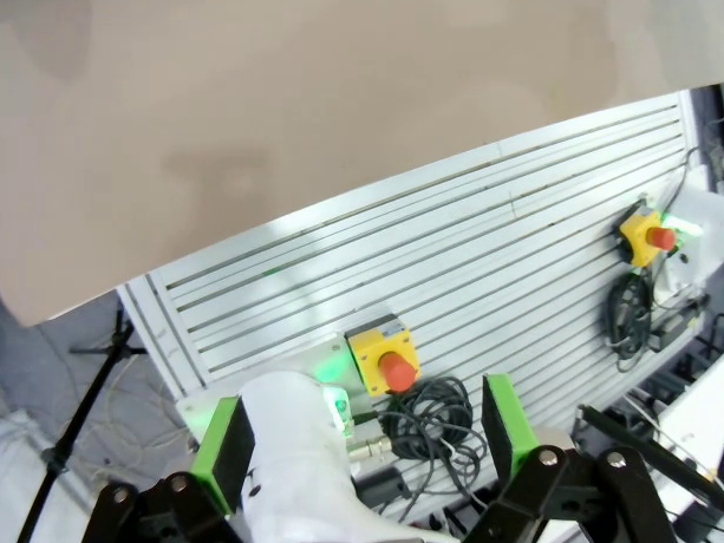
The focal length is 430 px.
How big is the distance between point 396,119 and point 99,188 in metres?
0.27

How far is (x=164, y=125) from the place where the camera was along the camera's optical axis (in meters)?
0.31

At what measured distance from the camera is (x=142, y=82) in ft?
0.98

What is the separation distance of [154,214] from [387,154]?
0.21 meters

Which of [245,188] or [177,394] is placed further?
[177,394]

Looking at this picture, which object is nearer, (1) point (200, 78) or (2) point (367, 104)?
(1) point (200, 78)

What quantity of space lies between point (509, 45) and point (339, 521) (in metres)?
0.48

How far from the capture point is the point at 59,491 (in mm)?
1135

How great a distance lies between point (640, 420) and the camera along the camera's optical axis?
739 mm

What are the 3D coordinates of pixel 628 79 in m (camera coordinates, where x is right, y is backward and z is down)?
(0.340, -0.435, -0.245)

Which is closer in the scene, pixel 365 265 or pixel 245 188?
pixel 245 188

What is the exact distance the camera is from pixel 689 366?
202.9 centimetres

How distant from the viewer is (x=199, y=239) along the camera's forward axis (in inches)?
13.66

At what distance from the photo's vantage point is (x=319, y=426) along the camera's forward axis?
460 mm

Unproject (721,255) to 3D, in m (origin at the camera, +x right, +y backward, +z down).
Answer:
(0.650, -0.582, -0.030)

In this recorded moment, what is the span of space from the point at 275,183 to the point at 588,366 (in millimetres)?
675

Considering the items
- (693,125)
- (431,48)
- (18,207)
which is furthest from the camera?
(693,125)

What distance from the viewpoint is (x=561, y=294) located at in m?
0.66

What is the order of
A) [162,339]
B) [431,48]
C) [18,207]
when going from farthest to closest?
[162,339] > [431,48] > [18,207]

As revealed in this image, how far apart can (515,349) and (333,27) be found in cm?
54.4

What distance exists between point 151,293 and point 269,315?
151 millimetres

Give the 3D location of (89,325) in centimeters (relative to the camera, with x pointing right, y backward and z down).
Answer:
(-85.8, -115.5, 16.8)

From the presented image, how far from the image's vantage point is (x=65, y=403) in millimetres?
1184
